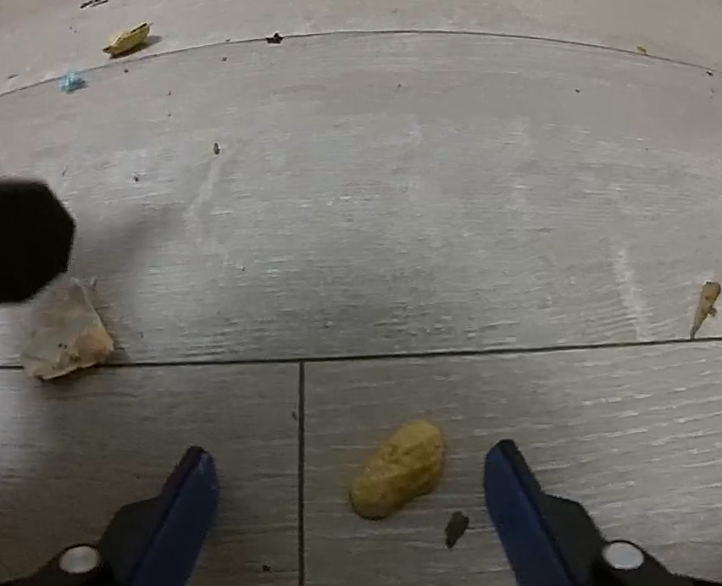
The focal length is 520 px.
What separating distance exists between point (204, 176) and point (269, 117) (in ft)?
0.125

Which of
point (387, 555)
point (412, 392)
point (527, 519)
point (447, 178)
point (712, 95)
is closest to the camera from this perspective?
point (527, 519)

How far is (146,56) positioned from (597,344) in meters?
0.243

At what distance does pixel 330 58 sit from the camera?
22.0 centimetres

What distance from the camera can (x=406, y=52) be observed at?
0.731ft

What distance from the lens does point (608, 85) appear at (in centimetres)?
21.4

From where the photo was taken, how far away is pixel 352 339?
145 mm

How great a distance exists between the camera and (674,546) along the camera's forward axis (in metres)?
0.111

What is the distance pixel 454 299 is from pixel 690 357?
0.261 feet

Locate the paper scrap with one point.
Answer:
(68,342)

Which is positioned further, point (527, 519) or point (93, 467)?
point (93, 467)

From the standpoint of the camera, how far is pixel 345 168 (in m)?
0.181

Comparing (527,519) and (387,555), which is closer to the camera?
(527,519)

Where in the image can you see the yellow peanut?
[398,469]

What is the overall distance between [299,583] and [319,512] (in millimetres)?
19

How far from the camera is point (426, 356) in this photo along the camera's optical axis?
143 mm

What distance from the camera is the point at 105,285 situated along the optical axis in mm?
158

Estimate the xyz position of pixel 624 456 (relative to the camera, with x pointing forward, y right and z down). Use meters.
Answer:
(0.126, 0.073, 0.044)

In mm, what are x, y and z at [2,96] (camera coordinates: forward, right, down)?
(229, -201, -116)
